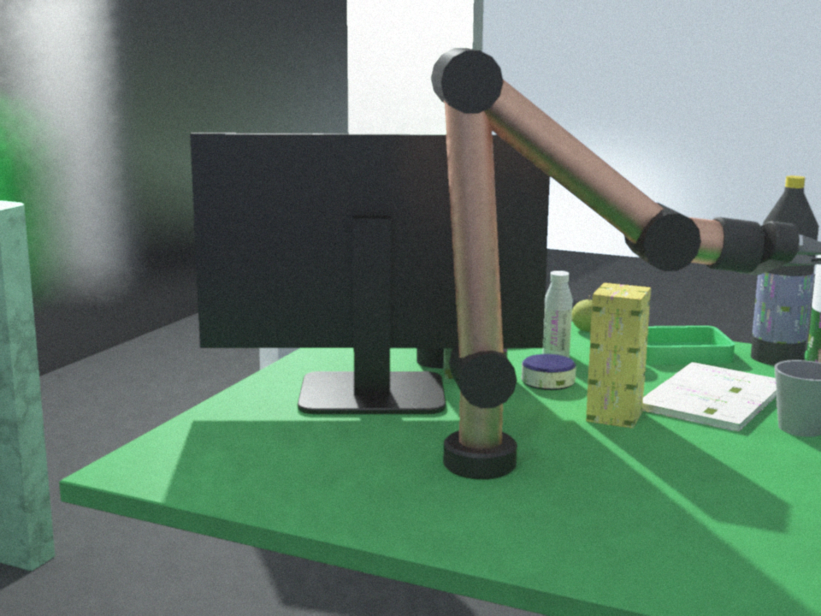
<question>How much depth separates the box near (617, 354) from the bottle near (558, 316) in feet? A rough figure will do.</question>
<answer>1</answer>
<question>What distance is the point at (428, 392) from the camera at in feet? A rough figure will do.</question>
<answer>5</answer>
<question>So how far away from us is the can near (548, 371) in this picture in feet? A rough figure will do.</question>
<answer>6</answer>
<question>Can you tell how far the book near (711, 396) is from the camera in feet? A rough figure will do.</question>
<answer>5</answer>
